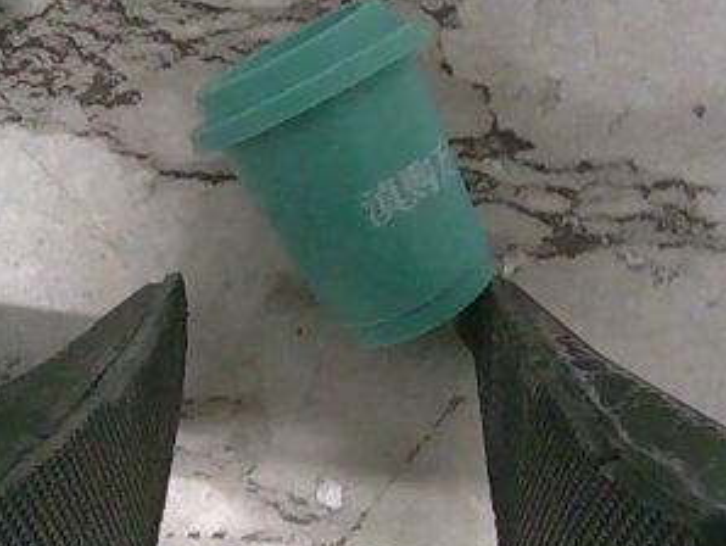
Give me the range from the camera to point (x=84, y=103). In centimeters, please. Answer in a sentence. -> The camera sees point (x=84, y=103) at a depth of 15.4 cm.
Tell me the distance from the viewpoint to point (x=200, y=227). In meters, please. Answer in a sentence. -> From the lens, point (x=200, y=227) is about 0.156 m away.
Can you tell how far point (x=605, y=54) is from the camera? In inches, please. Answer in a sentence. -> The depth of point (x=605, y=54) is 5.8 in.
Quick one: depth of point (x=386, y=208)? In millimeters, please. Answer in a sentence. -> Relative to the camera, point (x=386, y=208) sits at a depth of 133 mm.
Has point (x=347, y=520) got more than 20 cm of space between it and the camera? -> no
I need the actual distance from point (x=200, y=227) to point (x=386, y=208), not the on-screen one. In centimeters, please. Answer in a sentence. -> The Euclidean distance from point (x=200, y=227) to point (x=386, y=208) measures 3.7 cm.
